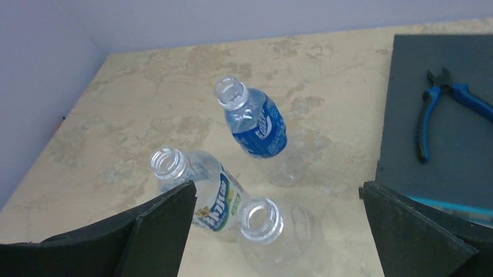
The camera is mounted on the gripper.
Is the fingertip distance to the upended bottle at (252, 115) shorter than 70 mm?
no
